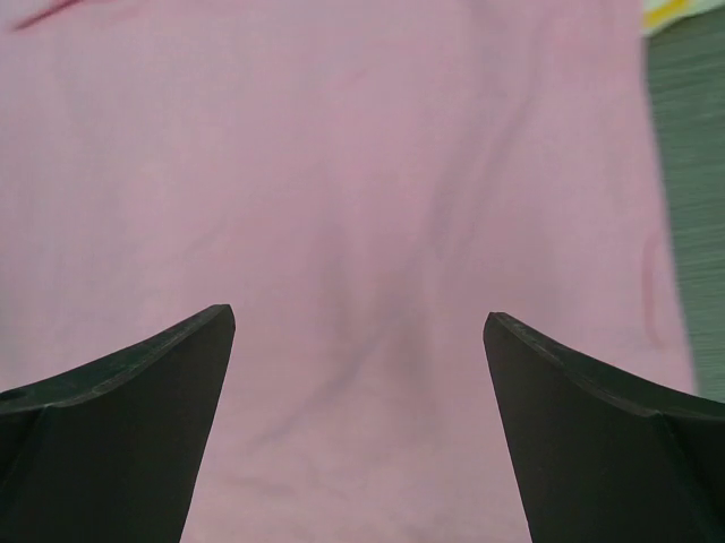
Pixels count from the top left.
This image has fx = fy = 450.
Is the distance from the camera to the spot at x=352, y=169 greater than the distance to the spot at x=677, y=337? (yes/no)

yes

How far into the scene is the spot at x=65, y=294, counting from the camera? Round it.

35 cm

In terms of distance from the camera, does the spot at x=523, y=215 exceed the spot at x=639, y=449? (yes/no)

yes

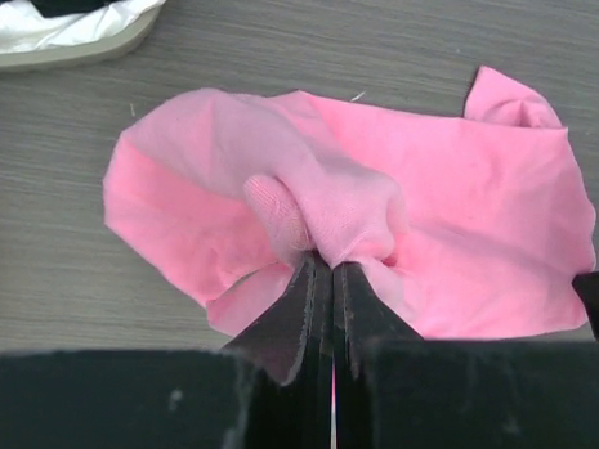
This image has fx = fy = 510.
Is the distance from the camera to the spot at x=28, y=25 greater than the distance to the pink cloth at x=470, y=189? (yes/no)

no

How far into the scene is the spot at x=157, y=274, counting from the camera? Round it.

42 cm

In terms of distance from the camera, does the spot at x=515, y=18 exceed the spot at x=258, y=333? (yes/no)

yes

